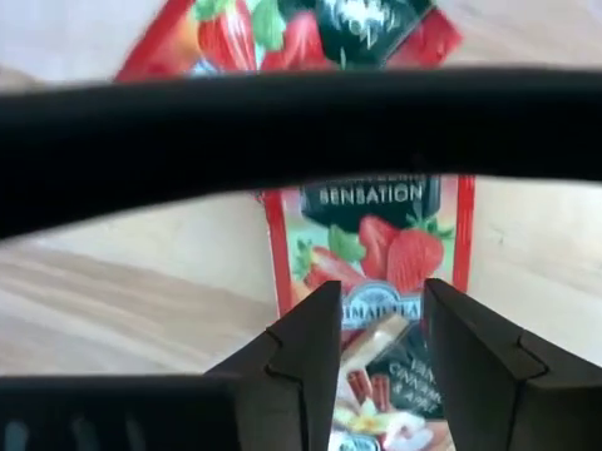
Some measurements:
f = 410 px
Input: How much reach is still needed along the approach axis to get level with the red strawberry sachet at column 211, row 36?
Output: around 0.028m
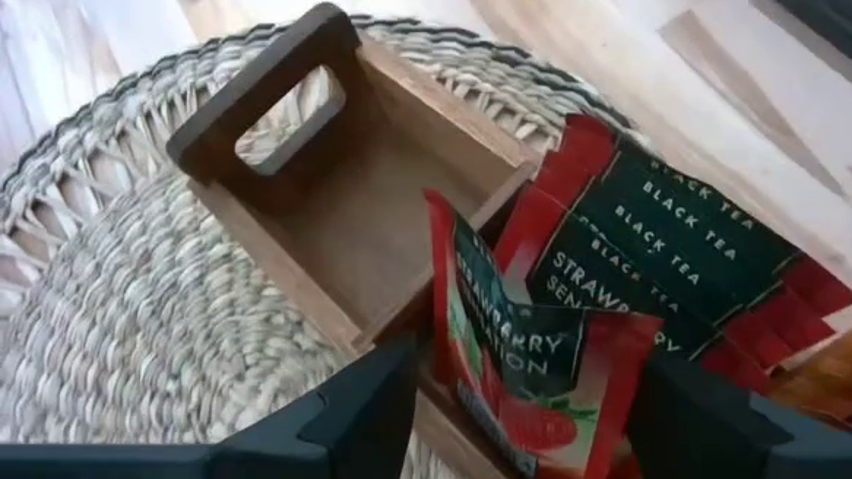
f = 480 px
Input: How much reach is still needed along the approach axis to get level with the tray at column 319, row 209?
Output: around 0.087m
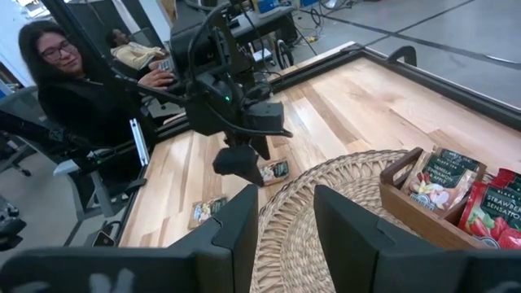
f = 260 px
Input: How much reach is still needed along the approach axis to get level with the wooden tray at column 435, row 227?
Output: around 0.143m
